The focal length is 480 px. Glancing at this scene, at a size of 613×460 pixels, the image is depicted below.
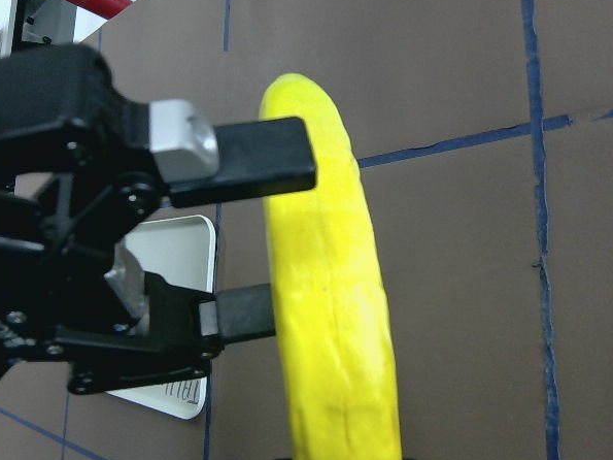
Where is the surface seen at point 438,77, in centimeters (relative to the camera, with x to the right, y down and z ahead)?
(12.4, -14.3, 45.0)

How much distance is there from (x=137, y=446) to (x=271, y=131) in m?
0.691

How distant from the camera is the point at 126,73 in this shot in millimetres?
865

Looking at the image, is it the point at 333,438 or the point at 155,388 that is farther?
the point at 155,388

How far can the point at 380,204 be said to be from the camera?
473 millimetres

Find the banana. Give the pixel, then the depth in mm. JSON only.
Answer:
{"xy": [330, 326], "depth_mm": 154}

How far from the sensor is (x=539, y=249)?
1.223ft

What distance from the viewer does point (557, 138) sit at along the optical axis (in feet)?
1.228

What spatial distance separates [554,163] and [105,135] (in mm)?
354

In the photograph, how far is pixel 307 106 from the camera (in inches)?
7.00

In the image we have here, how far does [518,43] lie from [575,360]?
25.8 cm

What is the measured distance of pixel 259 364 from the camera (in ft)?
1.817

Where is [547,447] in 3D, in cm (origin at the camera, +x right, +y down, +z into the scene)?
(17.7, 16.0, 35.1)

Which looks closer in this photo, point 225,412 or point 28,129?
point 28,129

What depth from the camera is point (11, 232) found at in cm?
14.1

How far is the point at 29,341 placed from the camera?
171mm

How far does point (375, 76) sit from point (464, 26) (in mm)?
97

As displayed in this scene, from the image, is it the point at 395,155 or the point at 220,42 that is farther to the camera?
the point at 220,42
